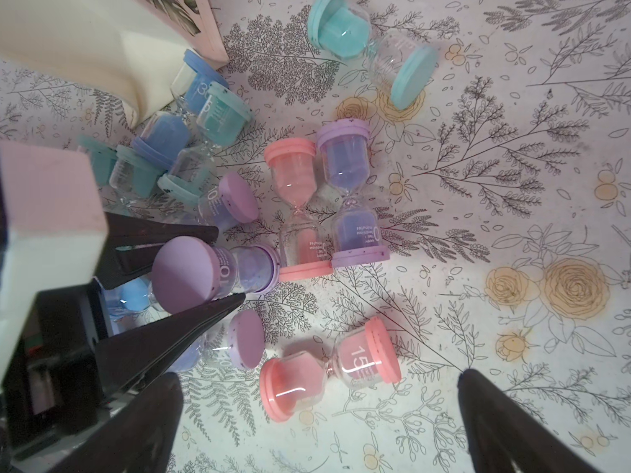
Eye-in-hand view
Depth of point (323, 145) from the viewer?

21.8 cm

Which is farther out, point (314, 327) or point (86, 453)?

point (314, 327)

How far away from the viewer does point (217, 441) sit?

26.6 cm

